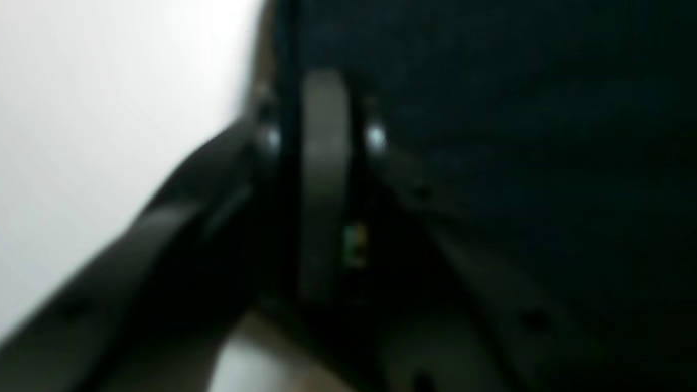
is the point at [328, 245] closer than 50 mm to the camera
Nope

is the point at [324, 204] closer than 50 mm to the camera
Nope

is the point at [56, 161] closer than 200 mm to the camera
Yep

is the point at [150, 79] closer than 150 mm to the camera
Yep

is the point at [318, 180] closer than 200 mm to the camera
Yep

